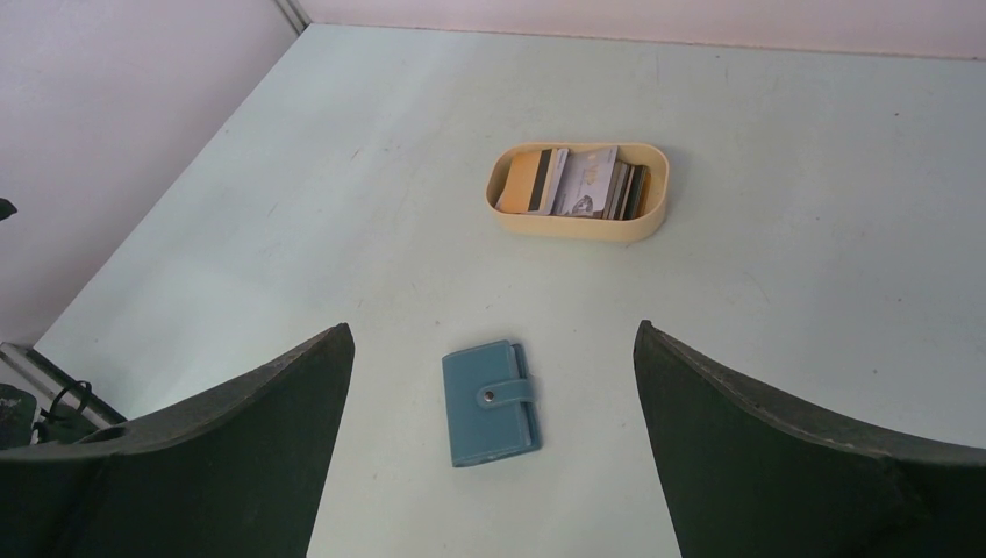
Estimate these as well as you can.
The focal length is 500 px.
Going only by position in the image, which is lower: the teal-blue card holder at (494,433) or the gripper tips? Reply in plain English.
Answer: The teal-blue card holder at (494,433) is lower in the image.
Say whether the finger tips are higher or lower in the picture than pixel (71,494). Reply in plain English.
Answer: In the picture, the finger tips appear higher than pixel (71,494).
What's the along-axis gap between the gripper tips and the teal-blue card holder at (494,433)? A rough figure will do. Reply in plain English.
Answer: The gripper's remaining advance to be level with the teal-blue card holder is 88 mm.
